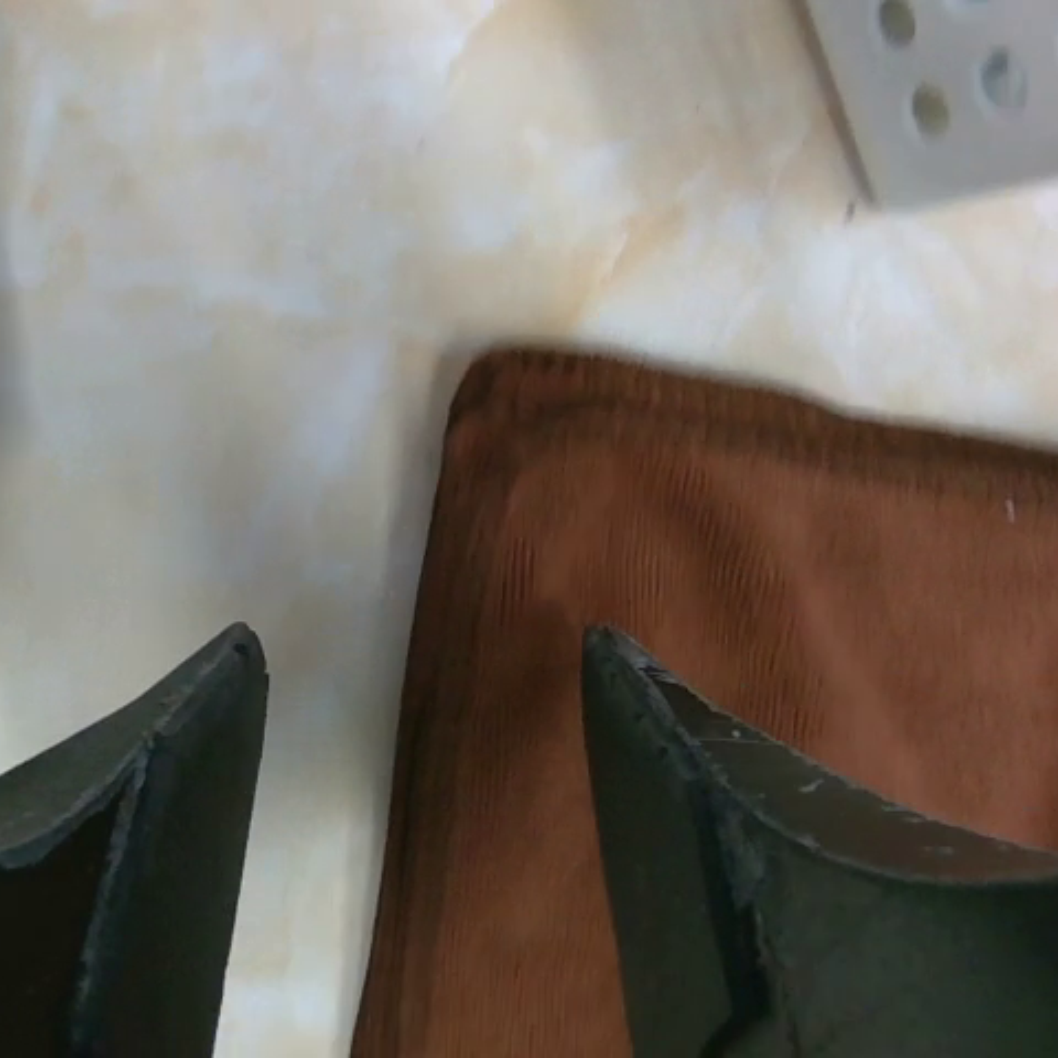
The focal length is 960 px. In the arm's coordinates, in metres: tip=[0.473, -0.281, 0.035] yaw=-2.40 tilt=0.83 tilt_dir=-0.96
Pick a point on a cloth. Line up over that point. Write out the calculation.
Cloth: pixel (915, 589)
Going straight down, the gripper lands at: (412, 642)
Error right in the image ~ 0.092 m
Error up in the image ~ 0.008 m
Image right, in the arm's axes = (cos(yaw), sin(yaw)) = (cos(-2.40), sin(-2.40)) = (-0.737, -0.675)
Image up, in the arm's axes = (-sin(yaw), cos(yaw)) = (0.675, -0.737)
Move = error right * image right + error up * image up = 0.092 * (-0.737, -0.675) + 0.008 * (0.675, -0.737) = (-0.062, -0.068) m
Target = tip + move = (0.473, -0.281) + (-0.062, -0.068) = (0.411, -0.349) m
Length of the move = sqrt((-0.062)**2 + (-0.068)**2) = 0.092 m
Already lined up (within 0.02 m)? 0.092 >= 0.02, so no
